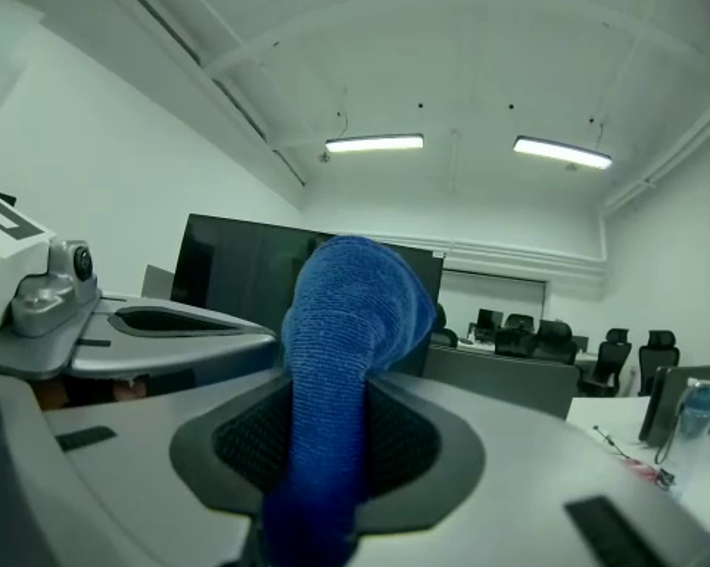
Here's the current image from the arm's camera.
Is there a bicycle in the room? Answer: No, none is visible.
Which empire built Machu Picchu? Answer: The Inca Empire
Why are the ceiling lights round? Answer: The ceiling lights aren't round; they are long and straight.
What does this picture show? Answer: A grey gripper holds up a blue cloth in a white-walled office with a large dark screen, desks and black chairs.
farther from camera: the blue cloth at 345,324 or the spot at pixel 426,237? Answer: The spot at pixel 426,237.
